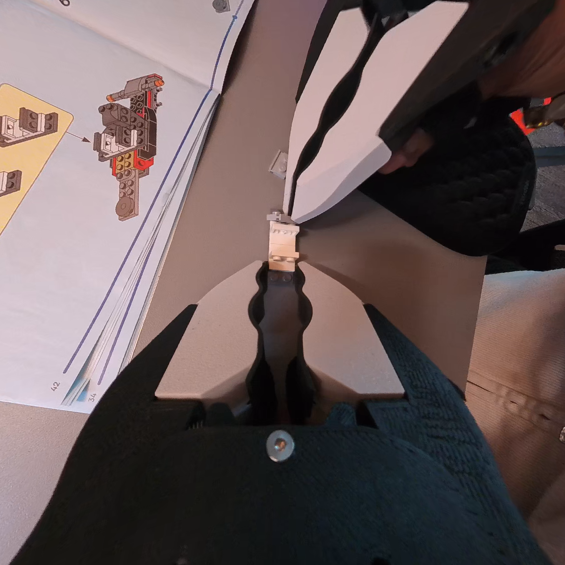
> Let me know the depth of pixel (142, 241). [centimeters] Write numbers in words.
Thirteen centimetres
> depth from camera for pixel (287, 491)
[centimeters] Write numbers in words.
Four centimetres
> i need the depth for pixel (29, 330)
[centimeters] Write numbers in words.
Eleven centimetres
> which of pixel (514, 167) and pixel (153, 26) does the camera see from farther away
Pixel (514, 167)
